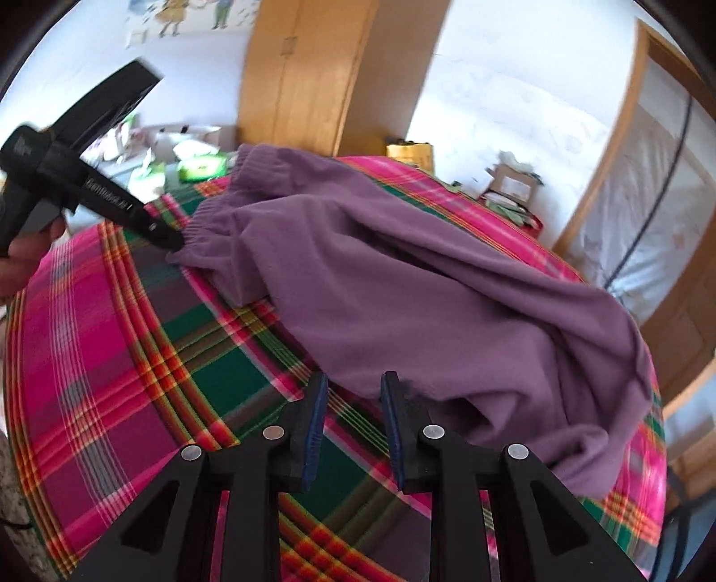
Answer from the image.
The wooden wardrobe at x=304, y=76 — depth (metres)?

0.853 metres

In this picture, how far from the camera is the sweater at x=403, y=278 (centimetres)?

18.5 centimetres

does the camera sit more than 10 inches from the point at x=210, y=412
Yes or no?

no

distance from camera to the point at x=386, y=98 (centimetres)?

97.7 centimetres

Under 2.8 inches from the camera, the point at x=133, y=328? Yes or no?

no

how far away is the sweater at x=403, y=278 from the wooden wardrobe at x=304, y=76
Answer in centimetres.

120.0 centimetres

